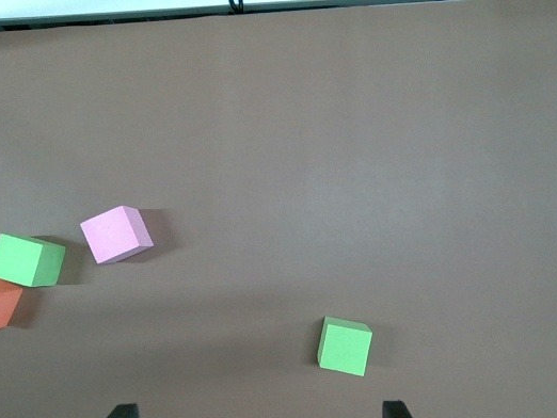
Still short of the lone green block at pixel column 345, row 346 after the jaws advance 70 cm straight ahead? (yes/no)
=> no
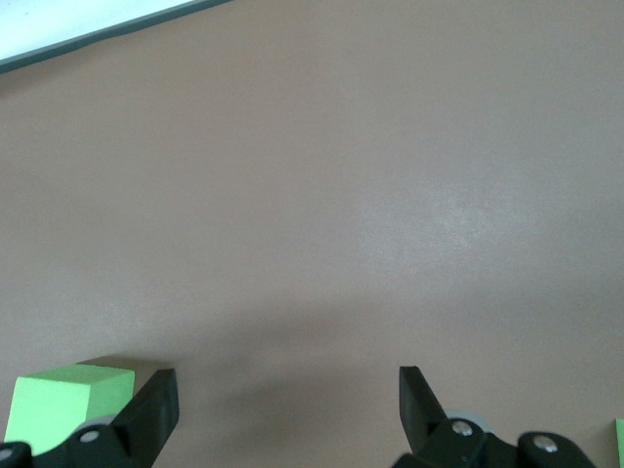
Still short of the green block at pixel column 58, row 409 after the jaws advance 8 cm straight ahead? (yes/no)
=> yes
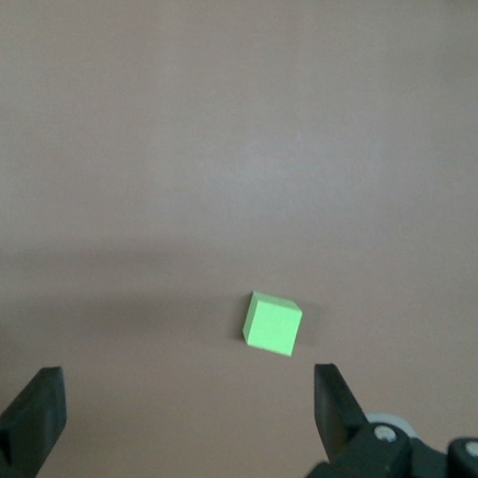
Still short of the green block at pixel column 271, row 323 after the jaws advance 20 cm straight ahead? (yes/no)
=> yes
